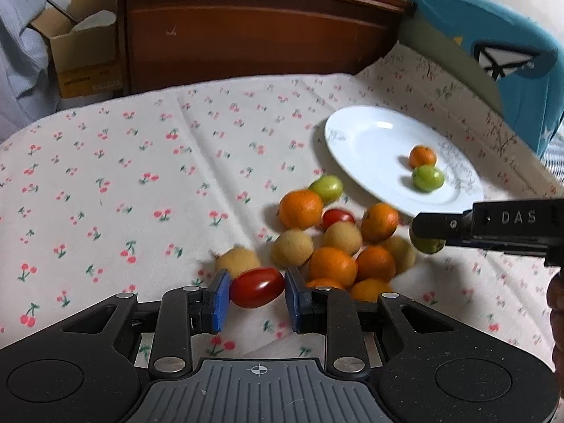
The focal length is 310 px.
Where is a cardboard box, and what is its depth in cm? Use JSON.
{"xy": [87, 65], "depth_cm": 45.2}
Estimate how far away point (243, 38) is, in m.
0.401
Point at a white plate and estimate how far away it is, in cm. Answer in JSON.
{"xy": [369, 141], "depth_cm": 34.2}
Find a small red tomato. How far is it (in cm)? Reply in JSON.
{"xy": [260, 285], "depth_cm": 14.1}
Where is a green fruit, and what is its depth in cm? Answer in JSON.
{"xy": [426, 178], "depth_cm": 27.6}
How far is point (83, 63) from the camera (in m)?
0.446
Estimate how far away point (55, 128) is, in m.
0.282
